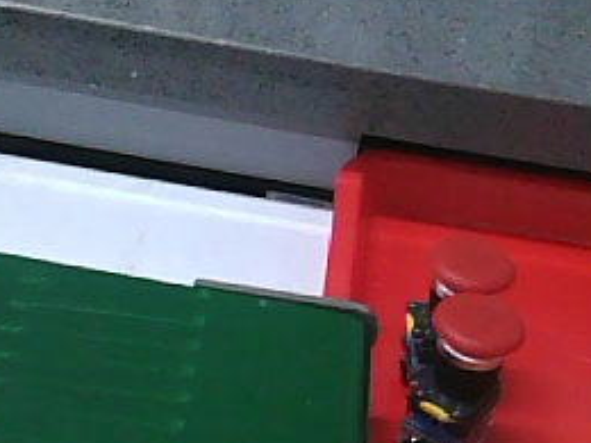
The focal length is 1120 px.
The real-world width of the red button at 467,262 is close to 3.5 cm.
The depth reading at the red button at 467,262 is 49.4 cm.
